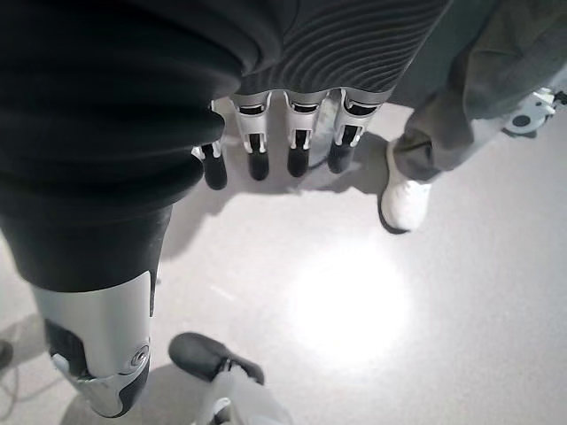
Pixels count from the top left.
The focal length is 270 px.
Operator: depth of the floor seen at <354, 291>
Robot: about 61 cm
Operator: If I drew a straight line from the floor seen at <354, 291> to point <174, 322>, how long would it be?
Robot: about 40 cm
Operator: Let me know the depth of point <322, 309>.
Robot: about 59 cm
